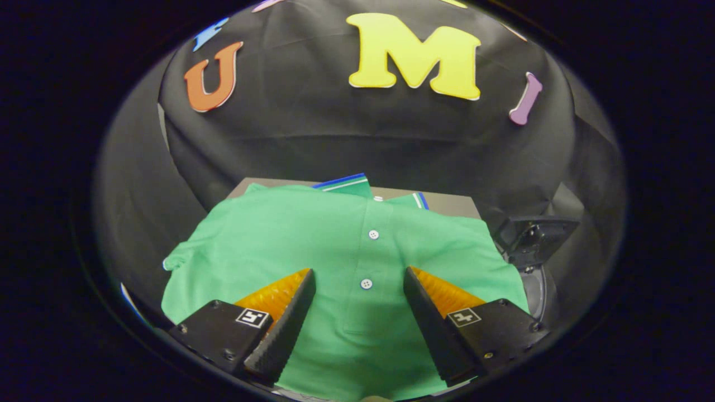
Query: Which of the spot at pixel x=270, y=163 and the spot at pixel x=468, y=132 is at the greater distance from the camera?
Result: The spot at pixel x=270, y=163
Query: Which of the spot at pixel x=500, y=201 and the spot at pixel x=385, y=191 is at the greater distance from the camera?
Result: The spot at pixel x=500, y=201
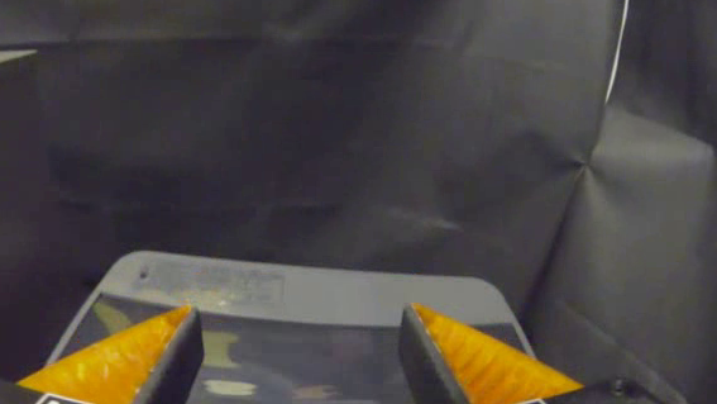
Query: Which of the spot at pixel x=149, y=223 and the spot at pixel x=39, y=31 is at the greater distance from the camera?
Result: The spot at pixel x=149, y=223
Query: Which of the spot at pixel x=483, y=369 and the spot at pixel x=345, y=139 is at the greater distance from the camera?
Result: The spot at pixel x=345, y=139
